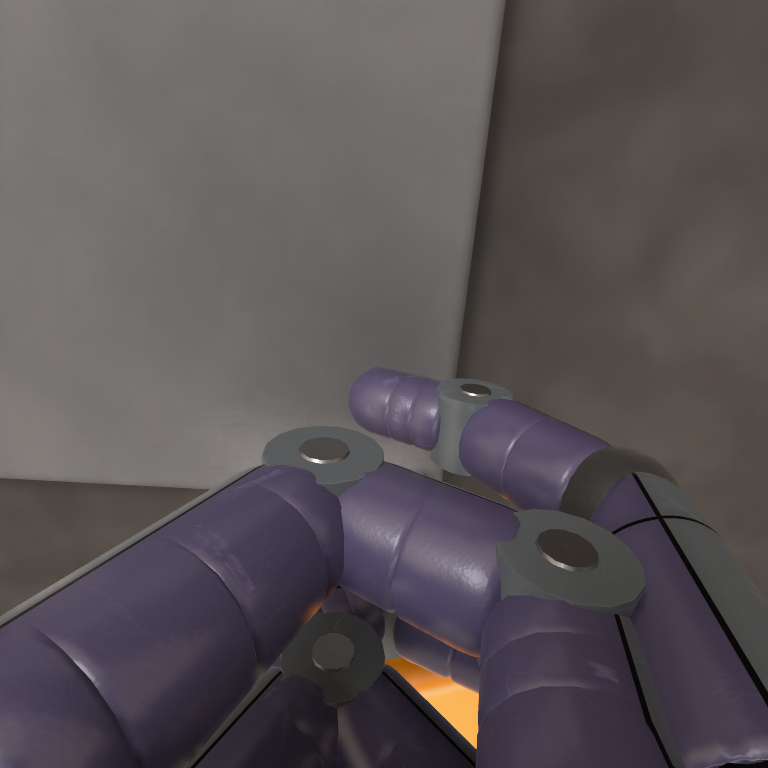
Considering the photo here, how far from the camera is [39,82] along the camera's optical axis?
0.476 ft

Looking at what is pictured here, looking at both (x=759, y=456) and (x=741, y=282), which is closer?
(x=741, y=282)

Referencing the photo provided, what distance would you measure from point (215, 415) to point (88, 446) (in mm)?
54

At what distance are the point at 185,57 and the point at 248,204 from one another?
0.04 m

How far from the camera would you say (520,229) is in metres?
0.17

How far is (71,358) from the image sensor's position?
0.17 meters

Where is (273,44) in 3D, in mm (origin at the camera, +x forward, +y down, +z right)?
(143, -103, -33)

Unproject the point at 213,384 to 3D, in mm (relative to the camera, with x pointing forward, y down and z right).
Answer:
(180, 0, -65)

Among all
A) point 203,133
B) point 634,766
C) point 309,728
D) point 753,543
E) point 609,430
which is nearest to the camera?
point 634,766

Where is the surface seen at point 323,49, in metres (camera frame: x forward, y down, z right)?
(0.143, -0.102, -0.018)

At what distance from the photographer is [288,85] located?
0.15m

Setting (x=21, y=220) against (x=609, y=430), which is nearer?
(x=21, y=220)

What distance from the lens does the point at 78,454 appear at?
0.19m

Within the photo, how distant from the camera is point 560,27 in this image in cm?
15.4

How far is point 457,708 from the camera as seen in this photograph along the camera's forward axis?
184 millimetres

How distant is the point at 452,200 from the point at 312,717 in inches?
5.77

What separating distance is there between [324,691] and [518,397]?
140 millimetres

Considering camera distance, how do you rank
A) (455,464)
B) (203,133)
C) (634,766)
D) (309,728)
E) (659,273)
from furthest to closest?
1. (659,273)
2. (203,133)
3. (455,464)
4. (309,728)
5. (634,766)

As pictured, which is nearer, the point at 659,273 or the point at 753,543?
the point at 659,273

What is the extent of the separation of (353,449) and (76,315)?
14.2 centimetres

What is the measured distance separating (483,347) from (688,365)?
0.282 feet

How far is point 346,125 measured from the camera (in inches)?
5.92

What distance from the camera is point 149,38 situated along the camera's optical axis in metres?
0.14
